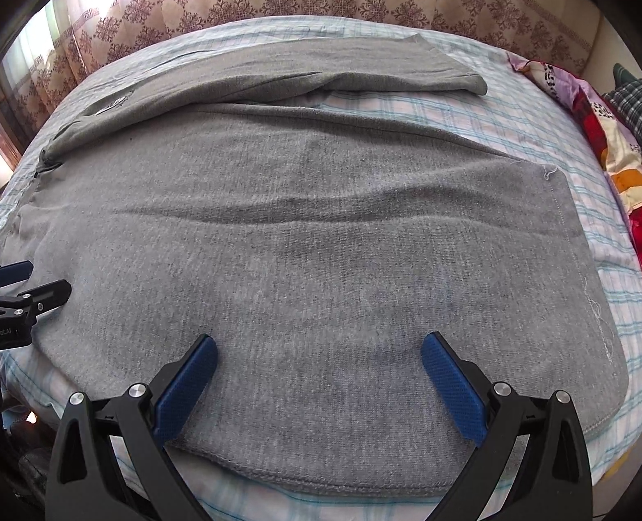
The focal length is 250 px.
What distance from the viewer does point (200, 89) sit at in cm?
18.8

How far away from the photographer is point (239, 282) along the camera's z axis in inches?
4.77

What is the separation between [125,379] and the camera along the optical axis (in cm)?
8.3

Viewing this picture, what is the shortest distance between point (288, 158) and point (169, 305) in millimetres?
123

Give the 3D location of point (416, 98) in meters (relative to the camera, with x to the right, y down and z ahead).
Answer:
(0.098, -0.166, 0.207)

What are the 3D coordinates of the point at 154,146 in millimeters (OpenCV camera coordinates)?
(-162, -113, 189)

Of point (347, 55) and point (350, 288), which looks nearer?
point (350, 288)

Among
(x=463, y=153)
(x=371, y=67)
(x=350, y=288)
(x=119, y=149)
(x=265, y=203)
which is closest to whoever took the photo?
(x=350, y=288)

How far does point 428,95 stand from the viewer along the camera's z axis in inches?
8.31

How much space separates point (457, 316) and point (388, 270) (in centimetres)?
4.2

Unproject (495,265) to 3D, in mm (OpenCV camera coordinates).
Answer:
(102, 2, 122)

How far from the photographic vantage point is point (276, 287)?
0.12 meters

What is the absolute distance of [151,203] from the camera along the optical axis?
0.501ft

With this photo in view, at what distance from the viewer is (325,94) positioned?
0.697 ft

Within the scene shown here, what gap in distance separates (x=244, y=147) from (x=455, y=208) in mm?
159

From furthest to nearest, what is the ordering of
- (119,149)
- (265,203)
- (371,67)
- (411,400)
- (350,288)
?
1. (371,67)
2. (119,149)
3. (265,203)
4. (350,288)
5. (411,400)

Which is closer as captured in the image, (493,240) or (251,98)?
(493,240)

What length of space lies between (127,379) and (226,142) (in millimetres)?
183

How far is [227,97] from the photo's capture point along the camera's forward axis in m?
0.20

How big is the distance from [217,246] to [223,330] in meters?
0.05

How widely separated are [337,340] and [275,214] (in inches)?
3.22

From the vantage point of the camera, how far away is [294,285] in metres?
0.12

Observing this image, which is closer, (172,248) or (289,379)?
(289,379)
